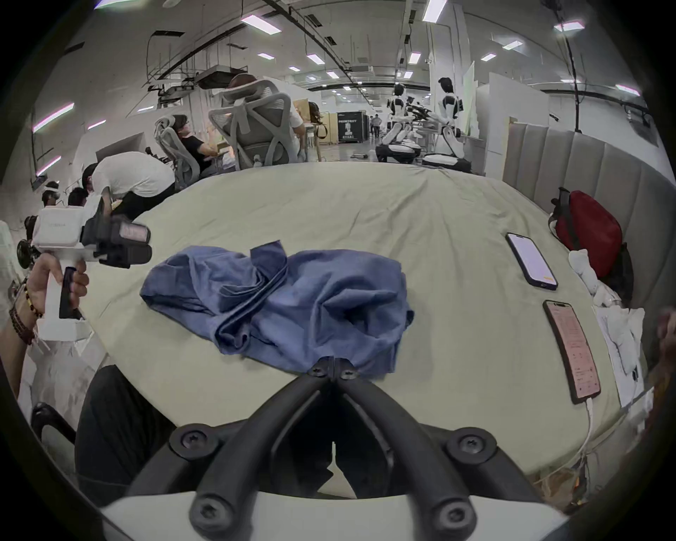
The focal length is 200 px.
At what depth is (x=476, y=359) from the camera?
0.532 feet

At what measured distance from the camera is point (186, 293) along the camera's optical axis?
213 mm

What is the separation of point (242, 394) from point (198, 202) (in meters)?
0.78

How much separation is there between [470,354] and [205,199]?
92.4 centimetres

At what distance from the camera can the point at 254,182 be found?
2.485 ft

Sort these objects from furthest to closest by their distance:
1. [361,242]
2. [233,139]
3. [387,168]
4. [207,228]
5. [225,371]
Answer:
[233,139]
[387,168]
[207,228]
[361,242]
[225,371]

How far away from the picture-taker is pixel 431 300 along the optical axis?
0.23 metres

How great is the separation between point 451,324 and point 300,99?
2.19 meters

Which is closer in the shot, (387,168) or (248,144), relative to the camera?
(387,168)

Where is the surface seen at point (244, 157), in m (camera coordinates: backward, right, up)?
(-1.084, -0.611, 0.737)

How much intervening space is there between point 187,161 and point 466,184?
1.94 metres

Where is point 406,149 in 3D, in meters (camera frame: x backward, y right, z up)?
(-2.970, 1.188, 2.115)

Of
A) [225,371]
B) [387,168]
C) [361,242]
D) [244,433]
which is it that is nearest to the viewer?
[244,433]

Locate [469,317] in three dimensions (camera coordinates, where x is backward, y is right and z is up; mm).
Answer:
(-202, 157, -56)

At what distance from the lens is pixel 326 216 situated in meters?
0.42

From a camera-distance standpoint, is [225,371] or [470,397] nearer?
[470,397]

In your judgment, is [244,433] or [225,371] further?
[225,371]

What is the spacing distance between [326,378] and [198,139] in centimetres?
192.8

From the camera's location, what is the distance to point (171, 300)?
20.9 cm

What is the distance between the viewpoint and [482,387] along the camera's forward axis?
0.454 feet

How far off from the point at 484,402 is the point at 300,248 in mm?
322

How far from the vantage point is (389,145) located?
302.6 cm

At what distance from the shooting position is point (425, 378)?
15.8 cm
